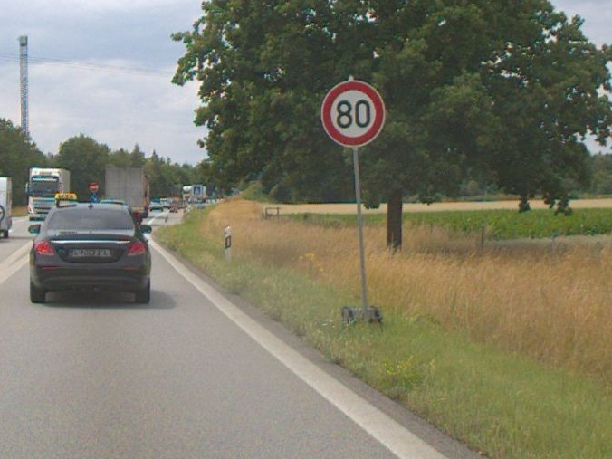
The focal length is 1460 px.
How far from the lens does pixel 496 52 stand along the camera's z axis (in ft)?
127

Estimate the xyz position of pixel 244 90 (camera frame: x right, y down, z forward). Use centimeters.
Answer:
(-161, -351, 3865)

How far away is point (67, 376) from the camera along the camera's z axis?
41.5ft

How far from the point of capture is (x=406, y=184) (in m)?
40.5

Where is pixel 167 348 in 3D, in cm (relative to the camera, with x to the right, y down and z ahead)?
(-147, 120, 1554)

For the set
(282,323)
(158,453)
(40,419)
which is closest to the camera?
(158,453)

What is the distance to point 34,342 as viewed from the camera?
1567 cm

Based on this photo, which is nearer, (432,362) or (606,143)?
(432,362)

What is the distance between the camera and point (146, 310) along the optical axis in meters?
20.5

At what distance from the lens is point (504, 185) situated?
43.1 meters

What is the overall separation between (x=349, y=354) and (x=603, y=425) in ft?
14.4

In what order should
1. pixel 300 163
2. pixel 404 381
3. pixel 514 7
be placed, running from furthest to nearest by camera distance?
pixel 514 7, pixel 300 163, pixel 404 381

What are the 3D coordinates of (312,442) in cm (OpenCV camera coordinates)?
(4, 130, 949)

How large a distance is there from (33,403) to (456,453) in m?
3.38

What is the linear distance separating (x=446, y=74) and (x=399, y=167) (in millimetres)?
6996

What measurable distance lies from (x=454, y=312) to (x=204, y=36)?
68.4ft

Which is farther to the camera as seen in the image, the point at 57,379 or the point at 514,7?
the point at 514,7

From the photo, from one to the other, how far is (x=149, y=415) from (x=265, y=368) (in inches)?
133

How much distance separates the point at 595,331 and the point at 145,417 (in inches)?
388

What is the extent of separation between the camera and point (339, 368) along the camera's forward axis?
13.8m

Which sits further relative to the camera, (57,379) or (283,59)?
(283,59)

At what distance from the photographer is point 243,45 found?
131 feet

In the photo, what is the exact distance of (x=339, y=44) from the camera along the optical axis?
38726mm
